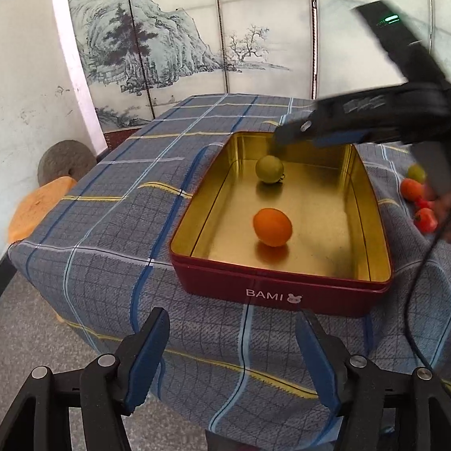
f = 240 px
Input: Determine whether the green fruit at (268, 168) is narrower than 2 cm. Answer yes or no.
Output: no
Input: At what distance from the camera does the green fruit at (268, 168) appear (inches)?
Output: Looks like 11.5 in.
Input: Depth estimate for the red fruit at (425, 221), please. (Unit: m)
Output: It's roughly 0.219 m from the lens.
